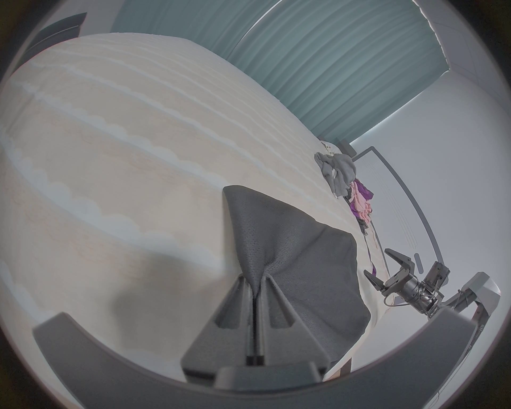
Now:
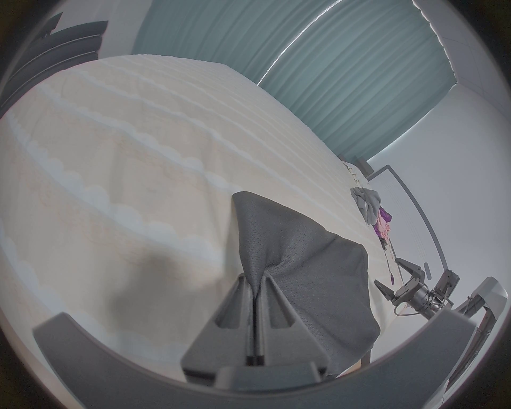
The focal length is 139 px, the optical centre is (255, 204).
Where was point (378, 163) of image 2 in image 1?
[361, 145]
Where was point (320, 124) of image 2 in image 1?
[295, 101]
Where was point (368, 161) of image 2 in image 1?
[351, 144]
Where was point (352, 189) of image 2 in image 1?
[317, 154]
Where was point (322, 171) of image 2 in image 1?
[252, 113]
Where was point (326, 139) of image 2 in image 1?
[303, 118]
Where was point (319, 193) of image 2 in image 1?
[206, 114]
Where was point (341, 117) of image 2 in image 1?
[319, 94]
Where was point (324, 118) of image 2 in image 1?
[300, 94]
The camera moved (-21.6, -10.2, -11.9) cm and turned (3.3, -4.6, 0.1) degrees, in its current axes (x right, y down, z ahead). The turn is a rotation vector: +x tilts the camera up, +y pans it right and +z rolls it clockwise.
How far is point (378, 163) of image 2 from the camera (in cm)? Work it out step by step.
Match in image 1: (361, 145)
Lens distortion: too large to triangulate
Estimated depth ≈ 139.1 cm
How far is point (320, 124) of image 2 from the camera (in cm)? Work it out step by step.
Match in image 1: (295, 101)
Lens distortion: too large to triangulate
Estimated depth ≈ 137.8 cm
